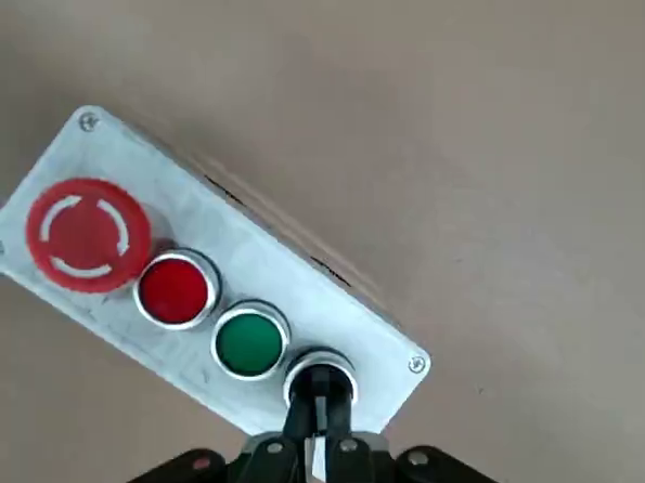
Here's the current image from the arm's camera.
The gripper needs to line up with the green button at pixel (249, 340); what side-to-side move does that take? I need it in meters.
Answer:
Left 0.028 meters.
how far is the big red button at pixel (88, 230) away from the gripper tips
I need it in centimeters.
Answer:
About 10.2 centimeters.
